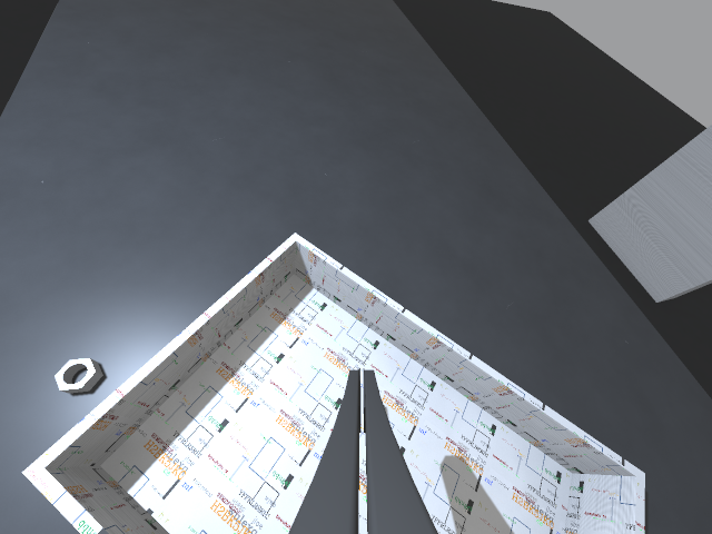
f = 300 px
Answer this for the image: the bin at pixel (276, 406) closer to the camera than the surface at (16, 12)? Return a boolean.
true
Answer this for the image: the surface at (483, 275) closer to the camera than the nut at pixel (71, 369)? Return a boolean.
false
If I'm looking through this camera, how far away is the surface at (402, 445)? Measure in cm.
about 22 cm
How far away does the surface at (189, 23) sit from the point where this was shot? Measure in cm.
about 48 cm
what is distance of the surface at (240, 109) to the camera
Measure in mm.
about 392 mm
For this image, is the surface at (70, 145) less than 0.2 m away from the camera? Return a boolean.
false
